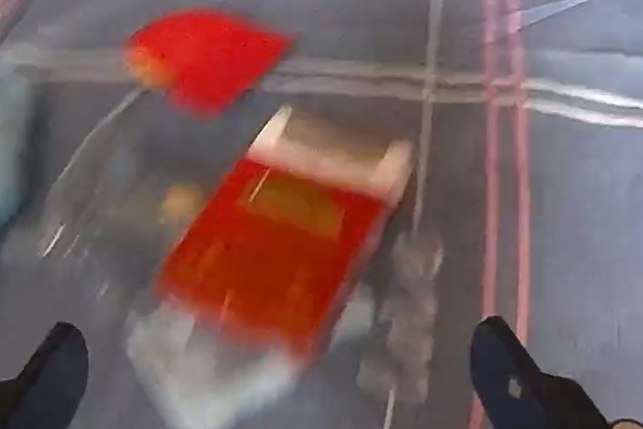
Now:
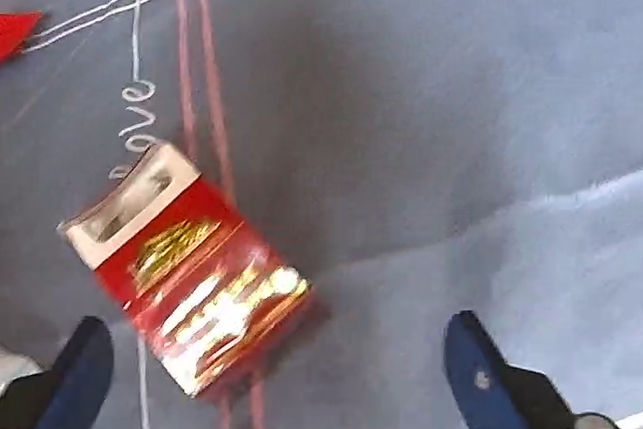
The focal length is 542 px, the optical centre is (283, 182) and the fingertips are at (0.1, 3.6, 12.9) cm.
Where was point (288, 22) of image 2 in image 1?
[621, 244]
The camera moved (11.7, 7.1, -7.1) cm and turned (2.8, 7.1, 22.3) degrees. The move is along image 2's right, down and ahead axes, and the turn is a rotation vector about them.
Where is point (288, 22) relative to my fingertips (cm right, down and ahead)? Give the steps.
In image 1: (621, 244)
Lens distortion: too large to triangulate
Depth ≈ 28.1 cm
Right of the camera ≈ 0.2 cm
Down from the camera ≈ -8.5 cm
Offset = (right, down, depth) − fingertips = (0.2, -8.5, 28.1) − (0.1, 3.6, 12.9) = (0.1, -12.1, 15.2) cm
Between the fingers? no
